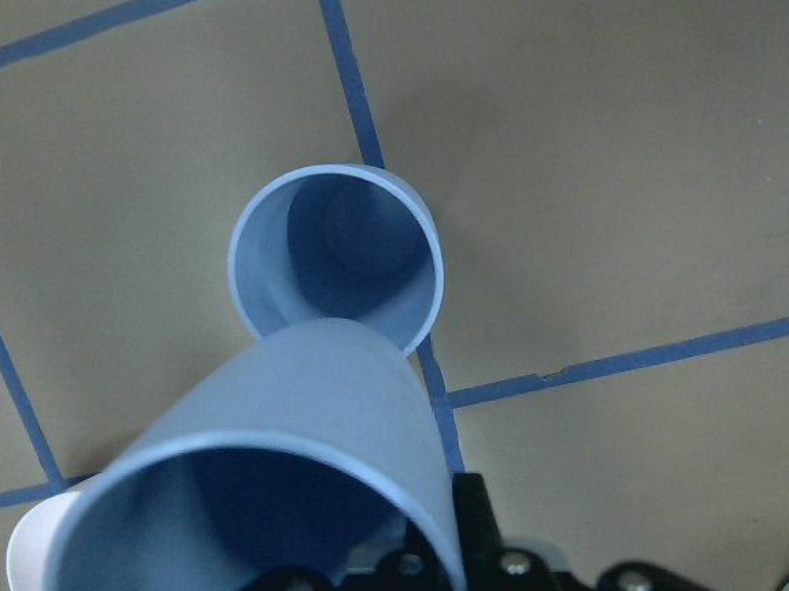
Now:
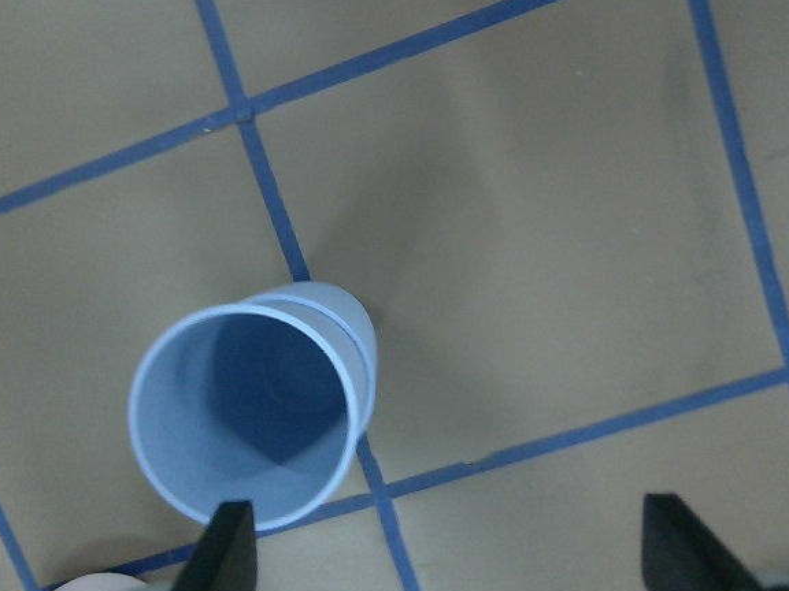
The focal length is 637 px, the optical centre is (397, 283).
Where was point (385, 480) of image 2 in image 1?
[447, 389]
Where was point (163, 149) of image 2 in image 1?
out of view
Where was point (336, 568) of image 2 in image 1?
hidden
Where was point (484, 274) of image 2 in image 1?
[583, 161]
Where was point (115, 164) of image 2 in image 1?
[166, 7]
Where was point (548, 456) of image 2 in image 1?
[632, 373]
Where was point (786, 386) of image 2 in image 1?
out of view
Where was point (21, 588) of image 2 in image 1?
[44, 479]
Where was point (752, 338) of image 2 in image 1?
out of view
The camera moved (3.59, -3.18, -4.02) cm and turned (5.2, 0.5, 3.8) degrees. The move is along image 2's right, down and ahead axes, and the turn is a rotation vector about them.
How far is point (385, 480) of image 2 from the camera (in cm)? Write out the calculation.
Match in image 1: (447, 389)
Lens distortion: small
Without the rotation = (447, 389) rotated by (-5.2, -0.5, -3.8) degrees = (451, 446)
Disparity in x = 451 − 385 = 66 px
Pixels from centre = 451 − 397 = 54 px
Depth = (focal length × move right − pixels from centre × move ahead) ÷ disparity = (637 × 3.59 − 54 × (-4.02)) ÷ 66 = (2286.83 − (-217.08)) ÷ 66 = 2503.91 ÷ 66 = 37.9 cm
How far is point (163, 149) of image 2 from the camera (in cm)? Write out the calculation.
Match in image 1: out of view, so can't triangulate
Depth ≈ 35.7 cm
